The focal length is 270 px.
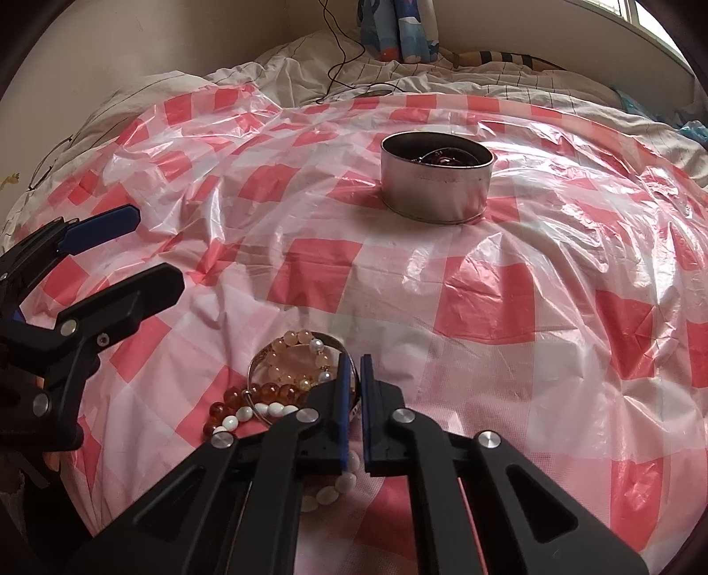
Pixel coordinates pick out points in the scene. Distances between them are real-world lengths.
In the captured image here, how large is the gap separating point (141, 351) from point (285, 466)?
0.164 m

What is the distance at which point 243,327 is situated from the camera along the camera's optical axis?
165mm

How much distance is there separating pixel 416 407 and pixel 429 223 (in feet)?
0.452

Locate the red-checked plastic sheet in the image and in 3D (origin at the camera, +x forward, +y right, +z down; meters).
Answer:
(319, 274), at (0.175, -0.023, -0.014)

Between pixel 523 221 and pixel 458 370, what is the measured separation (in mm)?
132

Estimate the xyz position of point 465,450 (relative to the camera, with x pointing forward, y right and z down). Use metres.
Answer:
(0.067, 0.033, 0.046)

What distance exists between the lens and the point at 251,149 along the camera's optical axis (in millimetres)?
322

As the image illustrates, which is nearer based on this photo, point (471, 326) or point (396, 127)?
point (471, 326)

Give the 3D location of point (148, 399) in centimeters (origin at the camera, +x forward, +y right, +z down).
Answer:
(12.5, -13.0, 6.4)

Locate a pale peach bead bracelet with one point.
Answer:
(290, 343)

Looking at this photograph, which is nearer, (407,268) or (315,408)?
(315,408)

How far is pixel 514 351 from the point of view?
116mm

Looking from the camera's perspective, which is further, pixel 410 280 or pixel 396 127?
pixel 396 127

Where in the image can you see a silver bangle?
(252,366)

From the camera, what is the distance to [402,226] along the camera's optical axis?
19.7 centimetres

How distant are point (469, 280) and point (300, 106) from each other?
26.77 inches

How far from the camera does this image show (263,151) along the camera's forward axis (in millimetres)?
313

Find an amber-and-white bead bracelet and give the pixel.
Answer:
[270,392]

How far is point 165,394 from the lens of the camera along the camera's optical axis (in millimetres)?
130

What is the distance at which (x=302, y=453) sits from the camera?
6.7 centimetres

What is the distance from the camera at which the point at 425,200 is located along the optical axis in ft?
0.633
